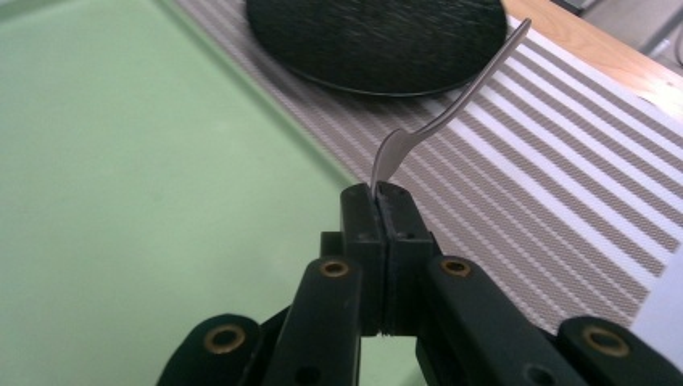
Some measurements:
- Let me know the depth of the utensil at (450, 110). Round it.
- about 10 inches
- What is the depth value of the dish at (379, 37)? Round it.
- about 11 inches
- From the camera's point of view, which is nearer: pixel (16, 110) or pixel (74, 266)?
- pixel (74, 266)
- Give me the range from the camera to pixel (569, 211). Round it.
- about 9 inches
- What is the true 3D distance from the utensil at (450, 110) to the dish at (379, 37)? Round it.
- about 3 inches
